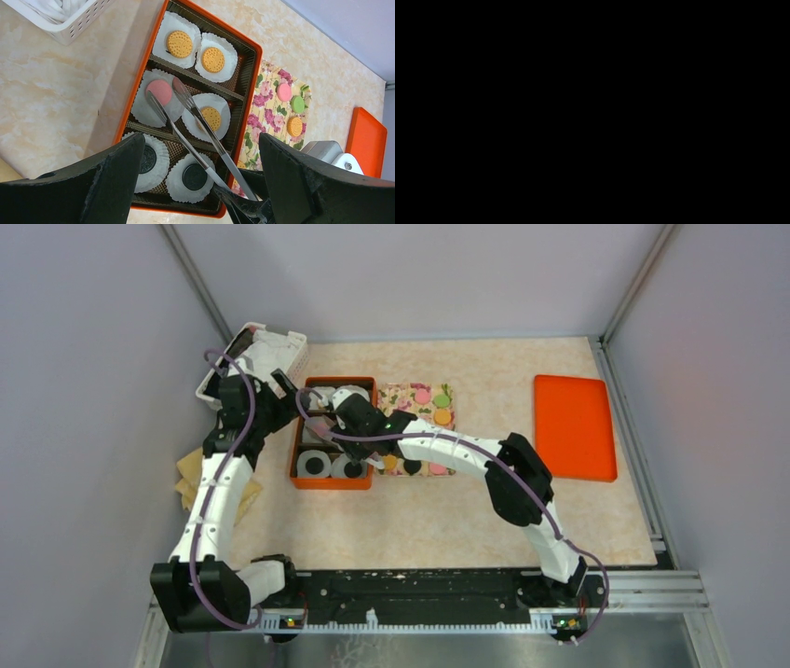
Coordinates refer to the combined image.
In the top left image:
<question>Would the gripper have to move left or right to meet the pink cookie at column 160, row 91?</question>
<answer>left</answer>
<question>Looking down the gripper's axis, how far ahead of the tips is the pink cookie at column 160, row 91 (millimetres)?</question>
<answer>163 millimetres</answer>
